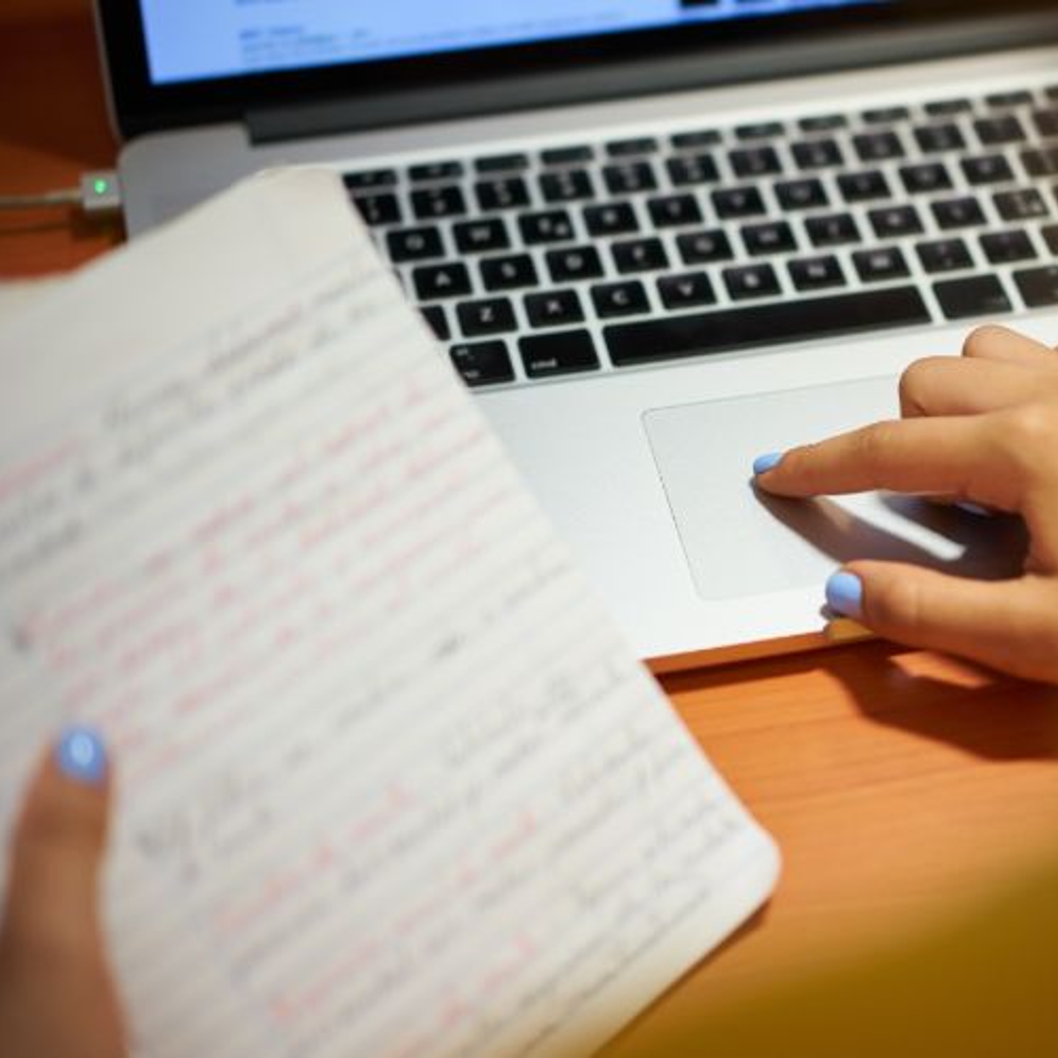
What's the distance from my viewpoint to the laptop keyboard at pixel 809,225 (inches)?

25.7 inches

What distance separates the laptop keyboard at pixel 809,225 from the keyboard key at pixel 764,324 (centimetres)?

4.2 centimetres

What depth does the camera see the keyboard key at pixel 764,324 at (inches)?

24.7 inches

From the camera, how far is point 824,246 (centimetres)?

64.8 centimetres

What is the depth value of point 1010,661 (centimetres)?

55.0 centimetres

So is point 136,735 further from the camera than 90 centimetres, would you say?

no

